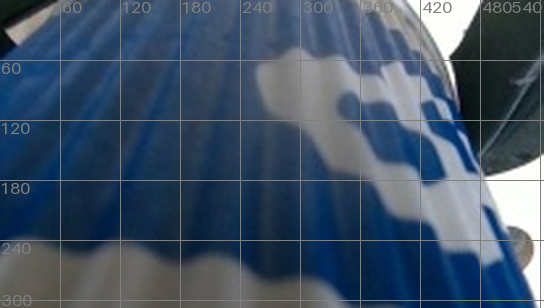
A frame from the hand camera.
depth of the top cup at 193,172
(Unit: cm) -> 4.9 cm
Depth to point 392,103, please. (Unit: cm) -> 6.4 cm
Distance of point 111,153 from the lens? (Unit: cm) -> 5.2 cm
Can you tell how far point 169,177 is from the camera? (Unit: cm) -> 4.9 cm
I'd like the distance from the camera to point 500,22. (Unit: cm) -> 7.9 cm
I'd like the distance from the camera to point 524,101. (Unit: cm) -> 7.4 cm
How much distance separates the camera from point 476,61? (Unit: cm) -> 8.5 cm
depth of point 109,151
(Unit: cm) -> 5.2 cm
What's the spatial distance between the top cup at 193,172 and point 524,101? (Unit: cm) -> 4.8 cm
